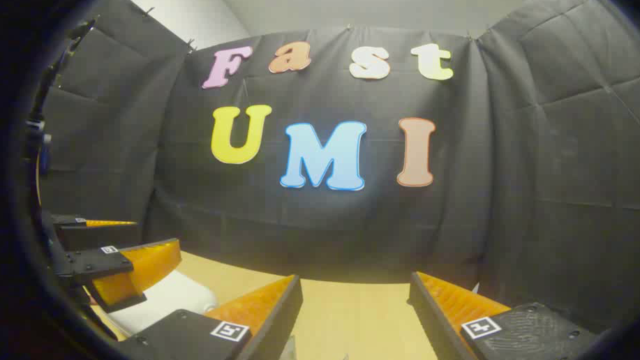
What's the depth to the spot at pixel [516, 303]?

It's 38.7 cm away.

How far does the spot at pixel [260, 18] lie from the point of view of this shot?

The depth is 173.6 cm.

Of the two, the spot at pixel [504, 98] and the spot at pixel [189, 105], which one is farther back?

The spot at pixel [189, 105] is deeper.

